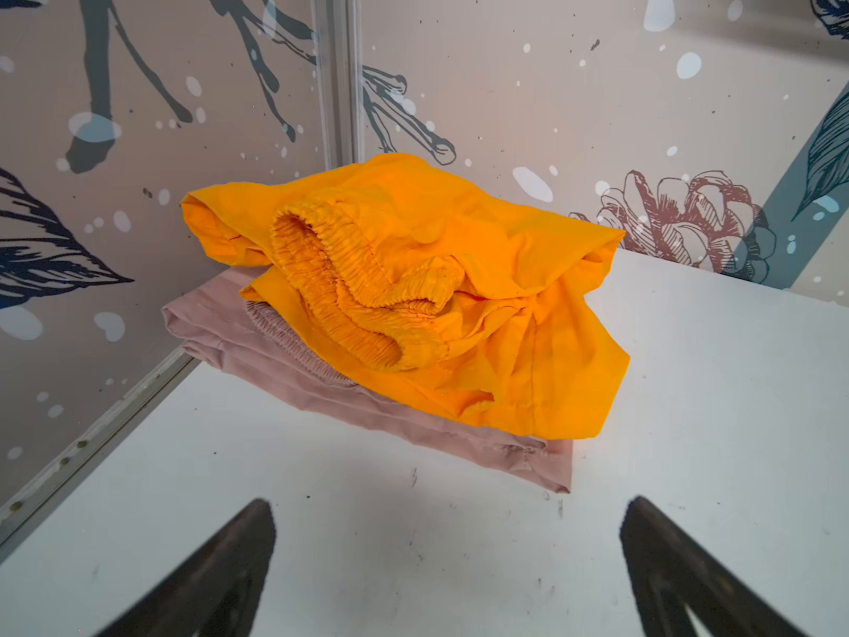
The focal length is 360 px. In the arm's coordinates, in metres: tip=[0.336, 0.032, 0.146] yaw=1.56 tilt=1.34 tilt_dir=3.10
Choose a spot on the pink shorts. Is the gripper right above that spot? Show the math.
Pink shorts: at (215, 330)
Spot straight below the gripper: below the image
Gap right in the image: about -0.163 m
Gap up in the image: about 0.165 m
Image right, in the arm's axes = (cos(yaw), sin(yaw)) = (cos(1.56), sin(1.56)) = (0.011, 1.000)
Image up, in the arm's axes = (-sin(yaw), cos(yaw)) = (-1.000, 0.011)
Move = gap right * image right + gap up * image up = -0.163 * (0.011, 1.000) + 0.165 * (-1.000, 0.011) = (-0.167, -0.161) m
New position = tip + move = (0.336, 0.032) + (-0.167, -0.161) = (0.169, -0.129) m
Length of the move = sqrt((-0.167)^2 + (-0.161)^2) = 0.232 m
Lined up (within 0.02 m)? 0.232 >= 0.02, so no
